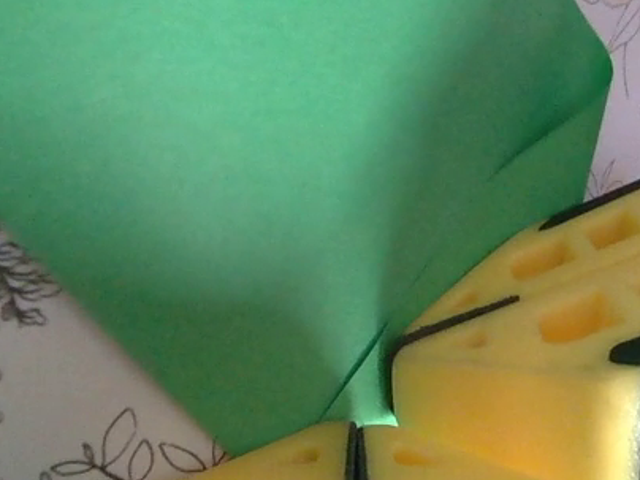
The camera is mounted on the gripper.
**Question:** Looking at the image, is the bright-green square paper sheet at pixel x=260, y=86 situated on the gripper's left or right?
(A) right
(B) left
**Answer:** B

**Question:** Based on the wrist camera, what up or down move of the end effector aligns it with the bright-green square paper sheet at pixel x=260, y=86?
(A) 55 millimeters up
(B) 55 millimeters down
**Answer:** A

